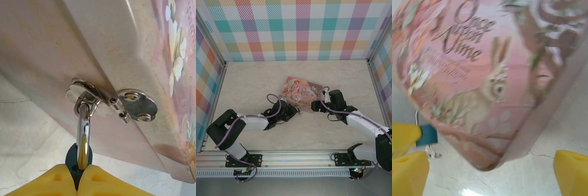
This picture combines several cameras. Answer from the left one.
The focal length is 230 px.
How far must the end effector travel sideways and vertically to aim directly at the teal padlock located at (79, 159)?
right: 0.001 m, then up: 0.010 m
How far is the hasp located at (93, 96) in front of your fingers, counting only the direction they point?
0.012 m
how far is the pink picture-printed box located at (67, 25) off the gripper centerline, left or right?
left: 0.003 m
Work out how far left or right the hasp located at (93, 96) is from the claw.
right: 0.006 m
